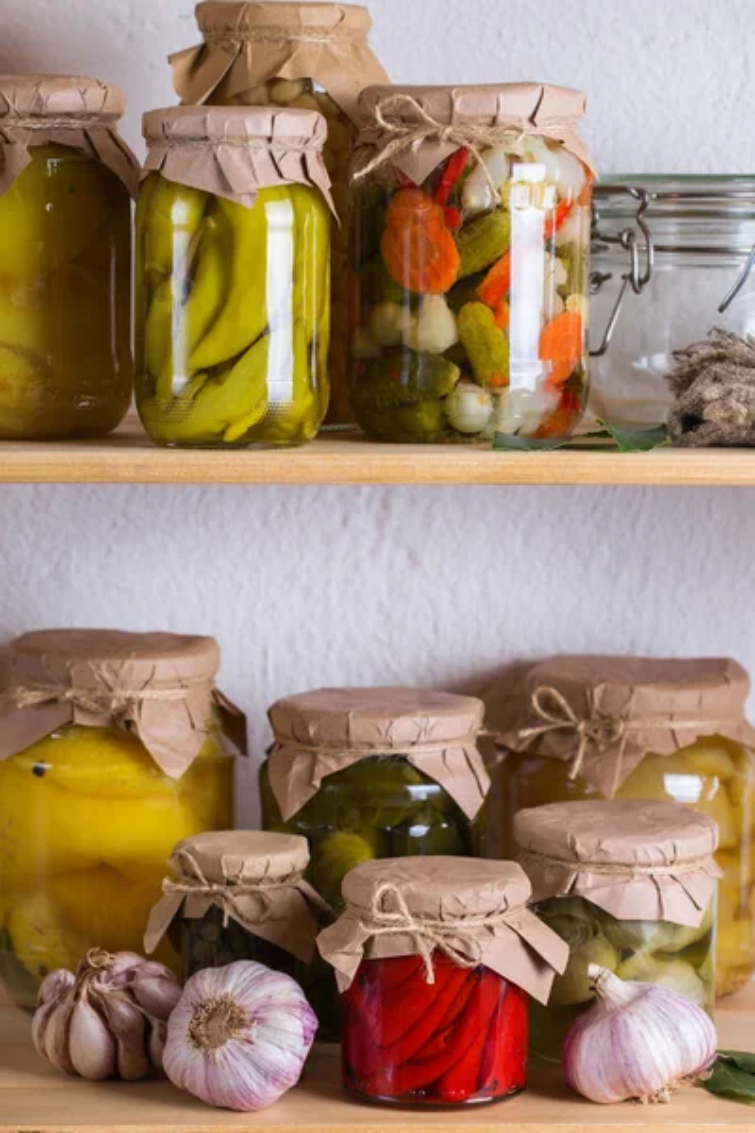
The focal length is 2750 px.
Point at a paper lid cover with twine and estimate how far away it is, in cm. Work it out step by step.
Pixel: (444, 920)
Opposite edges: (346, 909), (567, 945)
Size in the image = √((567 − 346)² + (945 − 909)²) = 224 px
Real size ≈ 8.6 cm
Depth = focal length × real size / size in the image = 2750 × 8.6 / 224 = 105.6 cm
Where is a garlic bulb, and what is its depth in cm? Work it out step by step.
Pixel: (238, 1037)
Opposite edges: (180, 1088), (297, 984)
Size in the image = √((297 − 180)² + (1088 − 984)²) = 157 px
Real size ≈ 6.1 cm
Depth = focal length × real size / size in the image = 2750 × 6.1 / 157 = 106.8 cm
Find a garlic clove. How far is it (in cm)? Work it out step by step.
Pixel: (91, 1043)
Opposite edges: (80, 999), (100, 1081)
Size in the image = √((100 − 80)² + (1081 − 999)²) = 84 px
Real size ≈ 3.3 cm
Depth = focal length × real size / size in the image = 2750 × 3.3 / 84 = 108.0 cm
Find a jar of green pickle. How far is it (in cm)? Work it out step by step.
Pixel: (234, 276)
Opposite edges: (231, 446), (234, 110)
Size in the image = √((234 − 231)² + (446 − 110)²) = 336 px
Real size ≈ 13.1 cm
Depth = focal length × real size / size in the image = 2750 × 13.1 / 336 = 107.2 cm
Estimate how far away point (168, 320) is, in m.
1.07
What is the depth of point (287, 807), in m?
1.15
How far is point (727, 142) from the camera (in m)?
1.26
